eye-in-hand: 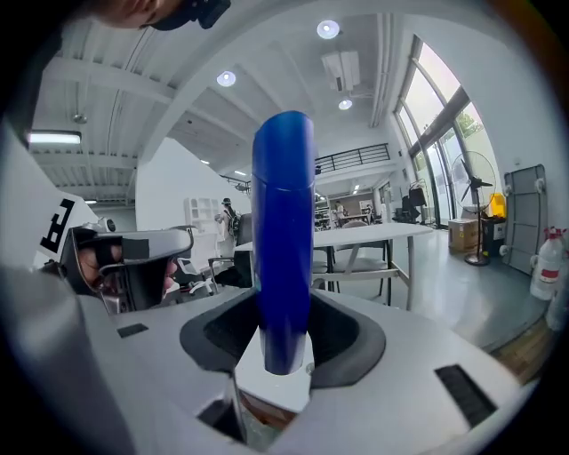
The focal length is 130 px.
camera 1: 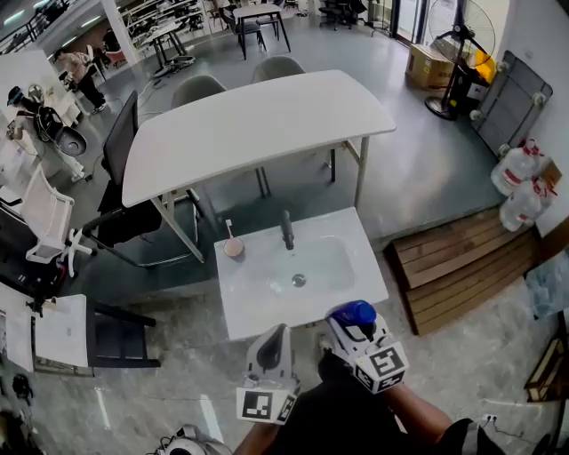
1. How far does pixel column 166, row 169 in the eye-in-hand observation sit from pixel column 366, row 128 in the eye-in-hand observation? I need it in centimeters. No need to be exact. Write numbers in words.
Seven hundred thirty-three centimetres.
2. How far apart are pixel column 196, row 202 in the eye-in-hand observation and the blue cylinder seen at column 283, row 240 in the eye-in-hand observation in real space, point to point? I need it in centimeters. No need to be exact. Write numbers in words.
Four hundred three centimetres.
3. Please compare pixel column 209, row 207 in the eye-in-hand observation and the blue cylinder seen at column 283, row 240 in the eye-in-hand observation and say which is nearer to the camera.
The blue cylinder seen at column 283, row 240 in the eye-in-hand observation.
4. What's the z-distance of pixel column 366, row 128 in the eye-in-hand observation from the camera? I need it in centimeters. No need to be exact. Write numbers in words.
Four hundred fifty-one centimetres.
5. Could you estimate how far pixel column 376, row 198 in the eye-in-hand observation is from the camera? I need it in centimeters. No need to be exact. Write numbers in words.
Five hundred seventy-two centimetres.
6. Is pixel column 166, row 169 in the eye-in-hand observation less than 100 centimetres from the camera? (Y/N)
N.
